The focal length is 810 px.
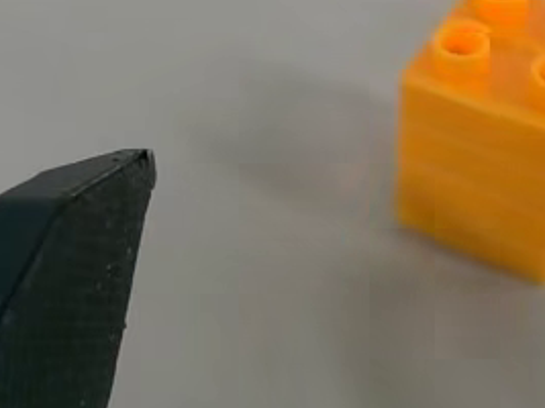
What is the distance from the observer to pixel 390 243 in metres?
0.153

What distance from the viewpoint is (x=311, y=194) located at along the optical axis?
16.2 centimetres

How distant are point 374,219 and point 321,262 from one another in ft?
0.047

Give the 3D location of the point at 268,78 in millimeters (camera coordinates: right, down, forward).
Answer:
(-1, -29, 183)

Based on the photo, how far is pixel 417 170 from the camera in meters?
0.150

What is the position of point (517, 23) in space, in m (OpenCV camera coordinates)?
(0.045, -0.033, 0.143)

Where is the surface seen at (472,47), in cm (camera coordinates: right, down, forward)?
(3.6, -2.8, 14.1)

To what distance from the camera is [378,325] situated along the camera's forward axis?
0.462 ft

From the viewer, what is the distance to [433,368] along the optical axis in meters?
0.134

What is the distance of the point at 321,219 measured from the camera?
0.158m

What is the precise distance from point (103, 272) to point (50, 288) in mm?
15

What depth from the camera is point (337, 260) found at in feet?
0.496

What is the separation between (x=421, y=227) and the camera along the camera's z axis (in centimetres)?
15.6

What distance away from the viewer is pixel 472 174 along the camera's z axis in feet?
0.468
